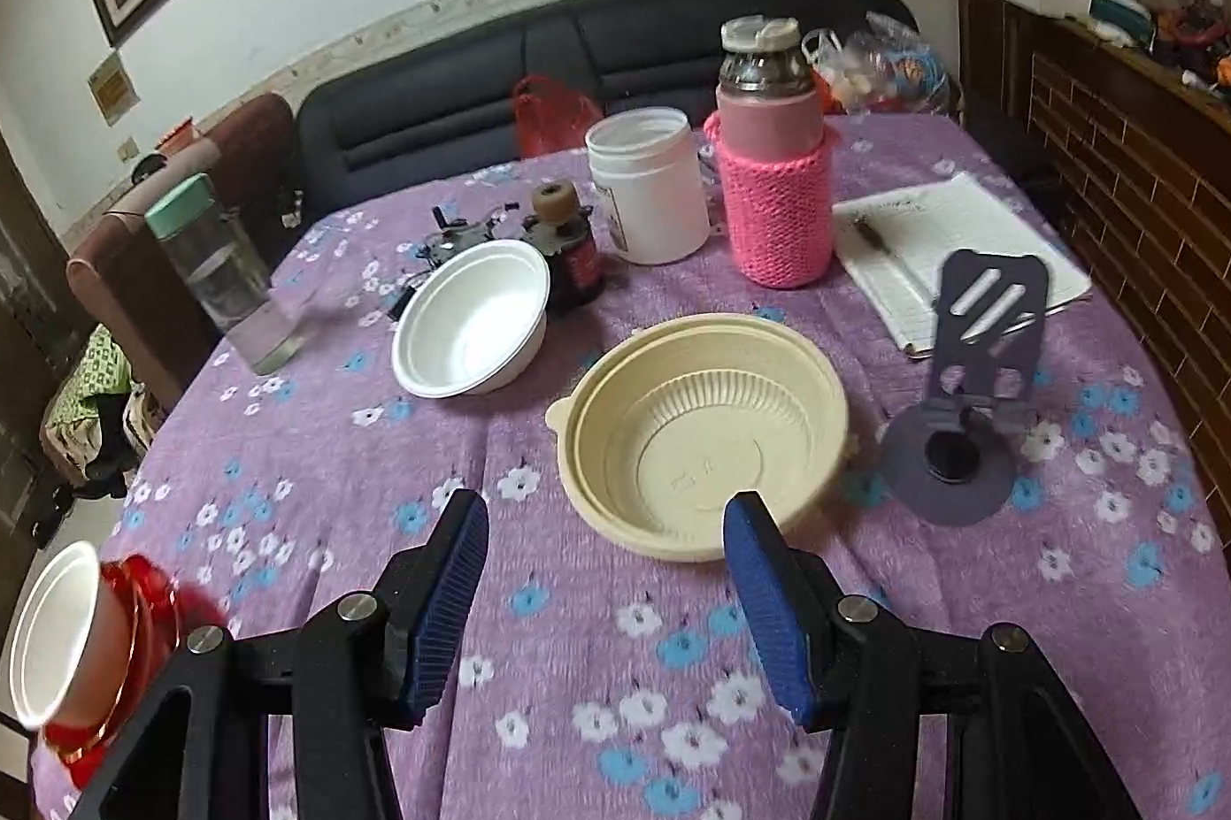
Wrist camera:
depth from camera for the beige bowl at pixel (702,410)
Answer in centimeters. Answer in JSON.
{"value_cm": 32.5}
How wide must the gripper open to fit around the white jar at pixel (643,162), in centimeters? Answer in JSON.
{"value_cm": 8.0}
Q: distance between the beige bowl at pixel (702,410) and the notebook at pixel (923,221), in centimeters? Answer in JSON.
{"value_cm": 26.0}
